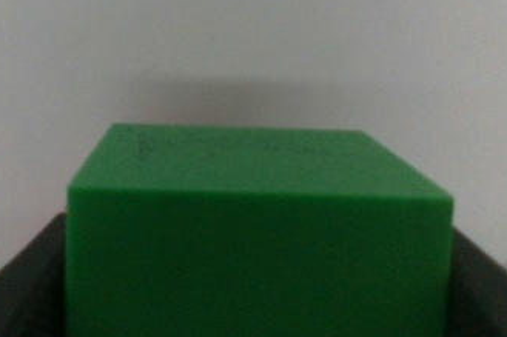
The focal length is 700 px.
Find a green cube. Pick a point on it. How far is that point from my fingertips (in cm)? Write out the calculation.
Where the fingertips would meet: pixel (241, 271), depth ≈ 11.9 cm
Green cube: pixel (258, 248), depth ≈ 9.8 cm
Forward = object depth − fingertip depth = 9.8 − 11.9 = -2.1 cm
Right of the fingertips ≈ 0.1 cm
Down from the fingertips ≈ -0.9 cm
Total distance = √(forward² + right² + down²) = √((-2.1)² + 0.1² + (-0.9)²) = 2.3 cm
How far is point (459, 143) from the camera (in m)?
0.257
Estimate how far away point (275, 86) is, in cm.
26.0
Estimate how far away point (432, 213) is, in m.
0.104
